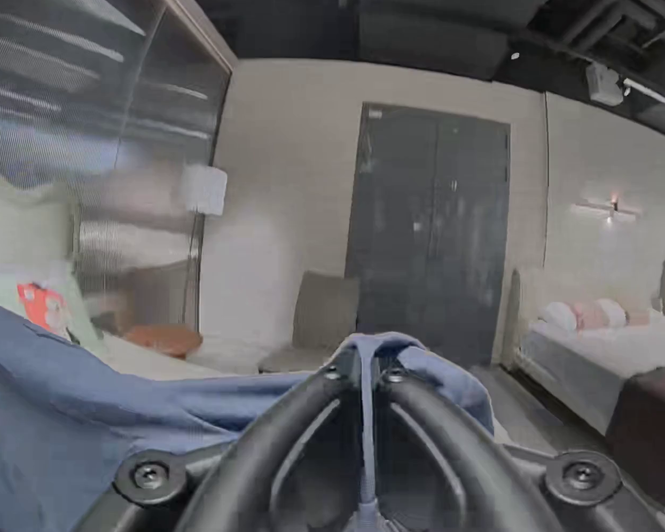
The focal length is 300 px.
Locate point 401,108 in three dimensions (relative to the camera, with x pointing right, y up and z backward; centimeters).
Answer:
(60.5, 142.9, -245.0)

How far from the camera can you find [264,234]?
8.659 feet

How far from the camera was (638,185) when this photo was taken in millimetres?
2176

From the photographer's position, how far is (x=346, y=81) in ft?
8.117

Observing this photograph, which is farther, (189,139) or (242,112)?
(242,112)

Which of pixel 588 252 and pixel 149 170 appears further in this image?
pixel 588 252

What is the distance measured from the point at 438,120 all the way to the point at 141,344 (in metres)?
2.845

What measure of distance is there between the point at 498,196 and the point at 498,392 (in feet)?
5.671

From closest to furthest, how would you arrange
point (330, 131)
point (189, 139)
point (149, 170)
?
point (149, 170), point (189, 139), point (330, 131)

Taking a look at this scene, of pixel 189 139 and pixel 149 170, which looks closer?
pixel 149 170

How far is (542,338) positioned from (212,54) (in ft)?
12.163

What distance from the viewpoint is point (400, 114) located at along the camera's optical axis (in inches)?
96.75

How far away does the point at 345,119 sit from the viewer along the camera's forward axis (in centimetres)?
251.1

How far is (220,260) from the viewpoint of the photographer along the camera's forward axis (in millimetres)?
2671

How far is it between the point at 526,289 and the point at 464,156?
1.331 m

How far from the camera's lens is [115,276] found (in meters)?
1.677

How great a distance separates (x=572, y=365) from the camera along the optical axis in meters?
1.480

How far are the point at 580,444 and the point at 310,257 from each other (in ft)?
7.990

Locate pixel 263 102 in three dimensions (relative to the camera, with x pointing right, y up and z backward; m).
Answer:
(-0.700, 1.523, -2.572)

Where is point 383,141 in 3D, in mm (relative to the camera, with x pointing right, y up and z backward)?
(435, 1099, -2499)

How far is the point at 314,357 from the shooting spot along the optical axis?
1615mm

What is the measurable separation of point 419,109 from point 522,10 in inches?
50.94

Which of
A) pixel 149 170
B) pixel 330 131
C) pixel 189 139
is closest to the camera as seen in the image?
pixel 149 170
